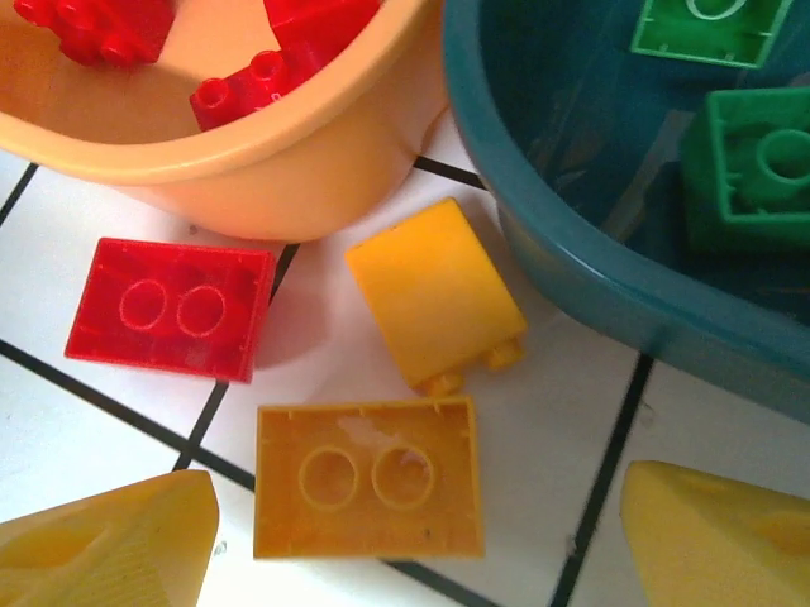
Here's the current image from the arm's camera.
If a laser pointer's dot moved from the flat yellow brick at 367,478 to the reds at 95,25 on a screen displaying this picture, would it travel right or left?
A. right
B. left
Answer:
B.
If this picture were rotated 90 degrees clockwise, which of the greens at 760,165 or the flat yellow brick at 367,478 would be further left?
A. the greens
B. the flat yellow brick
Answer:
B.
If you push the greens at 760,165 toward the centre of the photo, on which side of it are you, right or left?
A. left
B. right
Answer:
B.
To wedge a folded napkin into the gap between the reds at 95,25 and the flat yellow brick at 367,478, which side of the reds at 95,25 should it go against, from the camera's view: left or right?
A. left
B. right
Answer:
B.
Pulling a blind down over this picture from the top, which disappears first: the reds at 95,25 or the greens at 760,165?
A. the greens
B. the reds
Answer:
B.
Would the greens at 760,165 survive a crop that discards everything to the left of the gripper?
A. yes
B. no
Answer:
A.
